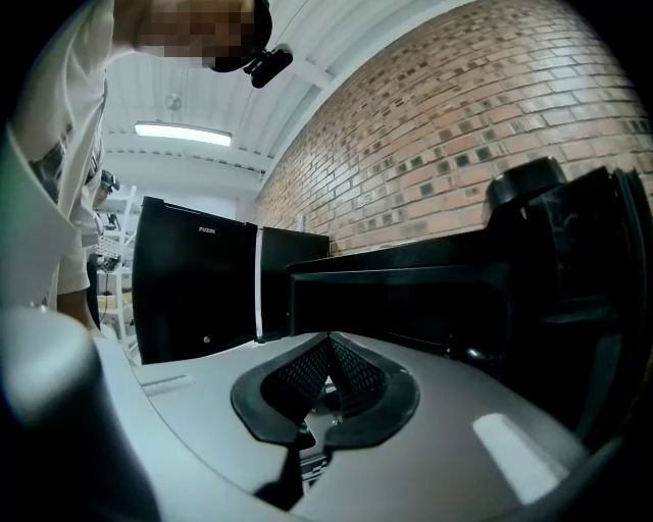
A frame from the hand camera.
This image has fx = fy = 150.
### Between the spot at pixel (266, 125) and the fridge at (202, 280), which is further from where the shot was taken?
The spot at pixel (266, 125).

